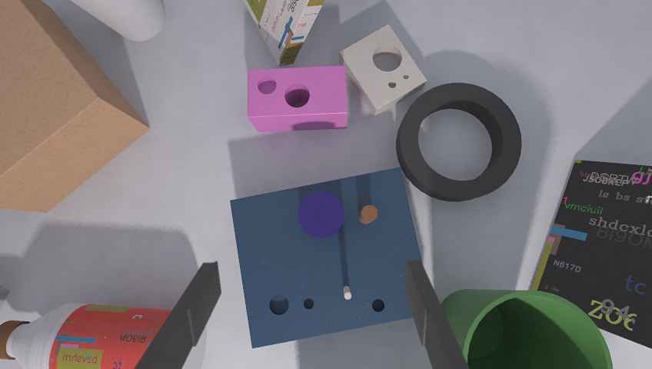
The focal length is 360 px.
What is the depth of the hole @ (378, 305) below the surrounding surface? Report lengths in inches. 0.4
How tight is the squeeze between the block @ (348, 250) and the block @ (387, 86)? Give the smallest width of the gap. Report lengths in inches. 2.4
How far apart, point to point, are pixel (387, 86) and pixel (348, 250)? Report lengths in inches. 6.2
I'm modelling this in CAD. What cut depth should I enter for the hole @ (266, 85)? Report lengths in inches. 0.3
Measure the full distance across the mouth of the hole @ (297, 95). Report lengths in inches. 0.9
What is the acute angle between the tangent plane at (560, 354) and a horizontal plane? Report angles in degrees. 83
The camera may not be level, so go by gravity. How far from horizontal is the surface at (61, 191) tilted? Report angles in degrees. 90
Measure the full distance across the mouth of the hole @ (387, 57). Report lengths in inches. 1.1
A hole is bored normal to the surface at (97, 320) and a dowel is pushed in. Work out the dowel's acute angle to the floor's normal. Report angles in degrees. 52
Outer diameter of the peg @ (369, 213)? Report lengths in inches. 0.5
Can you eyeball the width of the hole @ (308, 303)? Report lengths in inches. 0.3
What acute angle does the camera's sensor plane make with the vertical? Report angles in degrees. 81
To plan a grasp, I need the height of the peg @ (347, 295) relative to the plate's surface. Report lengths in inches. 1.5
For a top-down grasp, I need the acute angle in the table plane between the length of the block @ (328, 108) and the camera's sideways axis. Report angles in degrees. 2
